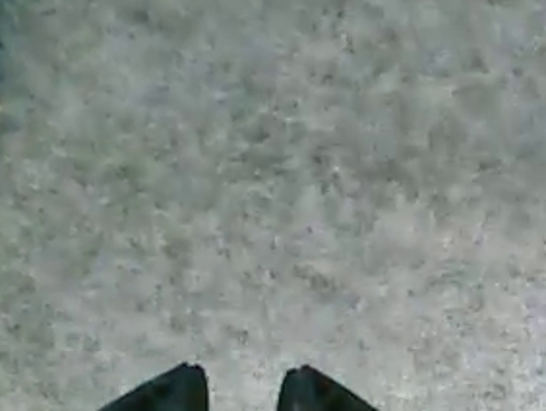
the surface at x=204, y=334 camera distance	18.1 centimetres.
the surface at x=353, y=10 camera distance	15.4 centimetres.
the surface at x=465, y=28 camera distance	15.3 centimetres.
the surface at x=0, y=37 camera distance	15.9 centimetres.
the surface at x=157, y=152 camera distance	16.6 centimetres.
